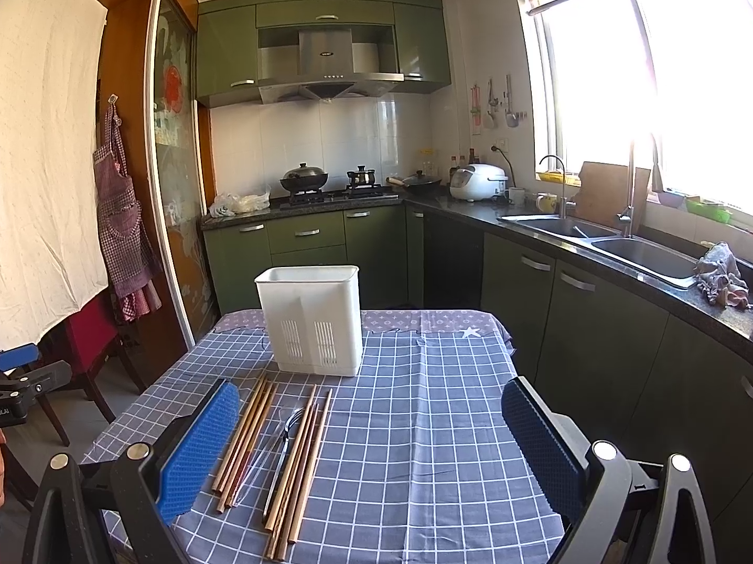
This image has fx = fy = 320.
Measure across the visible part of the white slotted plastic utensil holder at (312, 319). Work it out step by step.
Real size ~ 16.7 cm
Edge pixels: (306, 266), (311, 373)
Size in the image = sqrt((311 - 306)**2 + (373 - 266)**2) = 107 px
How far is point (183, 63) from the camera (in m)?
1.34
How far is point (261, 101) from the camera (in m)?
1.99
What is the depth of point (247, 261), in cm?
189.5
